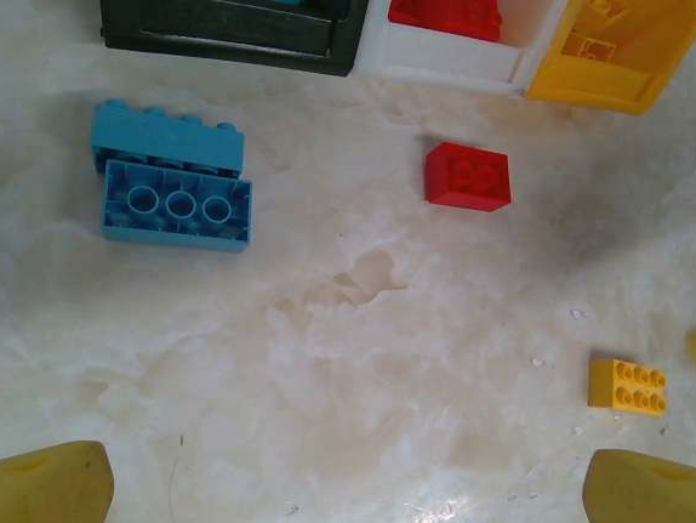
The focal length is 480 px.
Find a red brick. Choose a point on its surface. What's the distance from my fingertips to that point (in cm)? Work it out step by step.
Where the fingertips would meet: at (348, 469), depth ≈ 9.4 cm
Red brick: at (468, 176), depth ≈ 28.4 cm
Forward = object depth − fingertip depth = 28.4 − 9.4 = 19.0 cm
Right of the fingertips ≈ 7.3 cm
Down from the fingertips ≈ -10.5 cm
Total distance = √(forward² + right² + down²) = √(19.0² + 7.3² + (-10.5)²) = 22.9 cm
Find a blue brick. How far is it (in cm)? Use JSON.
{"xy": [172, 176], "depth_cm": 21.5}
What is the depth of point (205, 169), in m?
0.219
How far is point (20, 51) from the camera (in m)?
0.220
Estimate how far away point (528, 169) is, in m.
0.334
